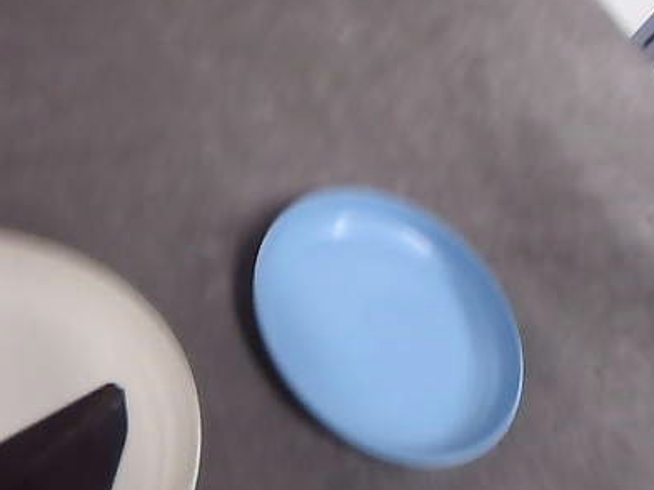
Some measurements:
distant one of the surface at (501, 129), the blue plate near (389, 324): the surface at (501, 129)
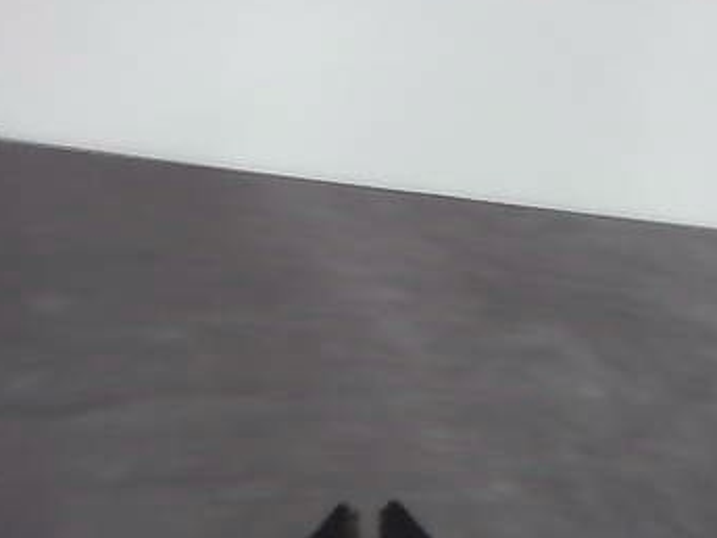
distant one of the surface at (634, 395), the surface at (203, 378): the surface at (634, 395)
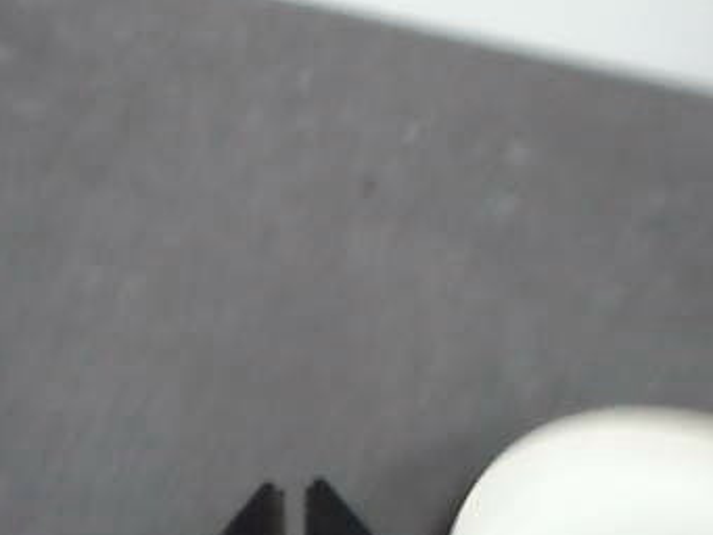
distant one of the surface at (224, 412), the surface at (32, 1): the surface at (32, 1)
